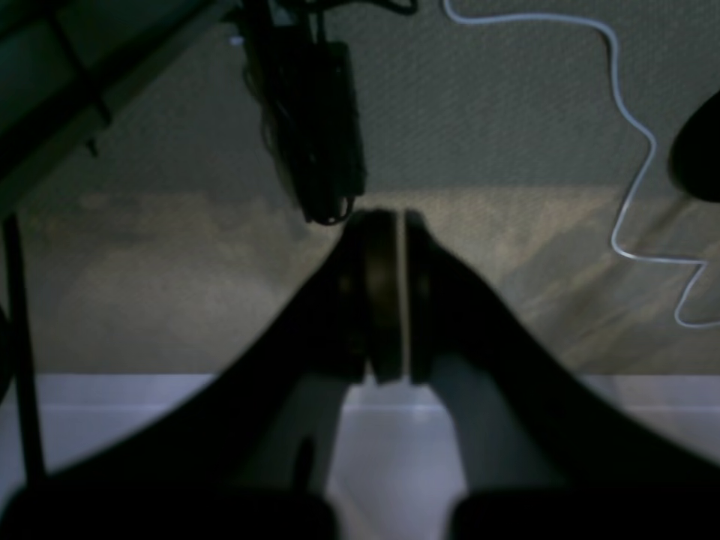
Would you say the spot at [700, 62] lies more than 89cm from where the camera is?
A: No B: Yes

A

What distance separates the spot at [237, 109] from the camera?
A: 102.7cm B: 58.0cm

B

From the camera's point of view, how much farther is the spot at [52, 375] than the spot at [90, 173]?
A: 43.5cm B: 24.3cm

A

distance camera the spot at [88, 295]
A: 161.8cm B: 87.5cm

B

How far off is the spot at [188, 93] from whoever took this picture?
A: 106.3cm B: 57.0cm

B

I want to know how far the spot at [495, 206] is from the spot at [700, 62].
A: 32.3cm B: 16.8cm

A

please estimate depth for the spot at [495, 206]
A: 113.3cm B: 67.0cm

B

